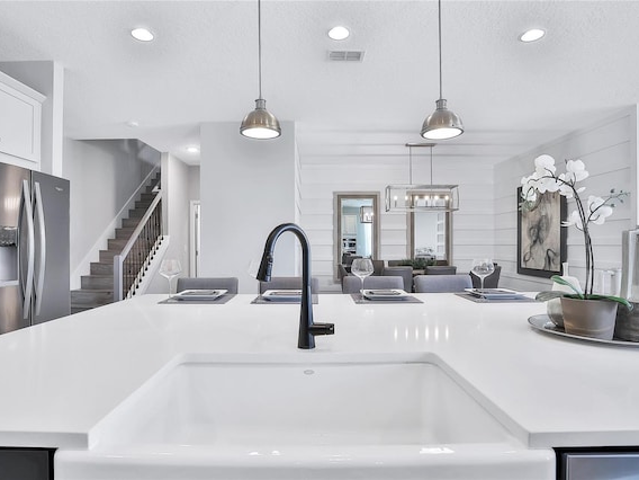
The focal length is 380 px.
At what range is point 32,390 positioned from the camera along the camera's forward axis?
2.31ft

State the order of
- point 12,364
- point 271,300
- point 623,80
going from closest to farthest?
point 12,364 < point 271,300 < point 623,80

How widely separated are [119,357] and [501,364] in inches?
35.9

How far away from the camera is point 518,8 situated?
7.52 feet

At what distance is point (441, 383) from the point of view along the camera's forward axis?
0.90 meters

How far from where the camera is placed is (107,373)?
80cm

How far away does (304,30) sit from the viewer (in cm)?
249

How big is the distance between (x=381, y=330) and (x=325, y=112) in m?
3.27

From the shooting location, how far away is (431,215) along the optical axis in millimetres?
7096

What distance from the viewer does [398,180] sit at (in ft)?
22.9

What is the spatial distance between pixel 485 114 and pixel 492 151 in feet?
6.35

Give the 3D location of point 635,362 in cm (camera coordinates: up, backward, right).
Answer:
(-29, -92, 75)

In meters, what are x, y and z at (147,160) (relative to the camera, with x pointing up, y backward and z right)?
(1.64, -7.80, -3.56)

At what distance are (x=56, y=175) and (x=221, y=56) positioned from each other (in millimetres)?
1658

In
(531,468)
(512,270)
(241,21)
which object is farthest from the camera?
(512,270)

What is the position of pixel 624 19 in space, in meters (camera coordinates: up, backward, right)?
(1.37, -2.41, 1.91)

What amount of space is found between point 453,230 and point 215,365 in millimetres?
6709

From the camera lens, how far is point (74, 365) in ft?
2.82

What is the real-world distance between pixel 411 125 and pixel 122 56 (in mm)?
3124

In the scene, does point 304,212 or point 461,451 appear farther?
point 304,212

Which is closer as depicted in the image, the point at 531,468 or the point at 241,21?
the point at 531,468

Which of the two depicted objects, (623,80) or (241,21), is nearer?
(241,21)

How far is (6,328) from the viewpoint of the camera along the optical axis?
227 cm
